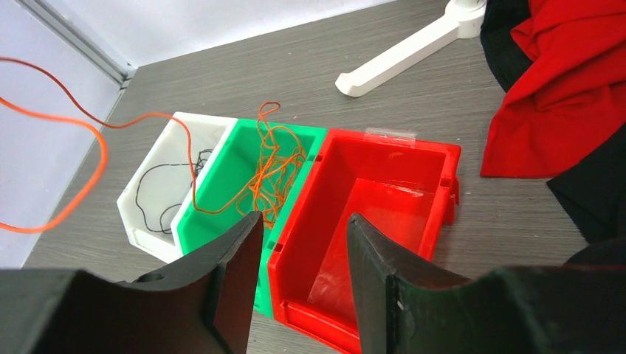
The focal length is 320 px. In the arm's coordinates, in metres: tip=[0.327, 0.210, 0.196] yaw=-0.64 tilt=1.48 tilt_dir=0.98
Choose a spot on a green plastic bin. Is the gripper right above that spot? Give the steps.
Green plastic bin: at (201, 228)
Spot straight below the gripper: (386, 303)
Error right in the image ≈ -0.175 m
Error up in the image ≈ 0.081 m
Image right, in the arm's axes = (cos(yaw), sin(yaw)) = (cos(-0.64), sin(-0.64)) = (0.802, -0.597)
Image up, in the arm's axes = (-sin(yaw), cos(yaw)) = (0.597, 0.802)
Move = error right × image right + error up × image up = -0.175 × (0.802, -0.597) + 0.081 × (0.597, 0.802) = (-0.092, 0.169) m
New position = tip + move = (0.327, 0.210) + (-0.092, 0.169) = (0.235, 0.379) m
Length of the move = √((-0.092)² + 0.169²) = 0.192 m
Lined up (within 0.02 m)? 0.192 ≥ 0.02, so no
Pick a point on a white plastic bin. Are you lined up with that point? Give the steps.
White plastic bin: at (164, 176)
Spot straight below the gripper: (386, 303)
Error right in the image ≈ -0.263 m
Error up in the image ≈ 0.176 m
Image right, in the arm's axes = (cos(yaw), sin(yaw)) = (cos(-0.64), sin(-0.64)) = (0.802, -0.597)
Image up, in the arm's axes = (-sin(yaw), cos(yaw)) = (0.597, 0.802)
Move = error right × image right + error up × image up = -0.263 × (0.802, -0.597) + 0.176 × (0.597, 0.802) = (-0.106, 0.298) m
New position = tip + move = (0.327, 0.210) + (-0.106, 0.298) = (0.221, 0.508) m
Length of the move = √((-0.106)² + 0.298²) = 0.316 m
Lined up (within 0.02 m)? 0.316 ≥ 0.02, so no
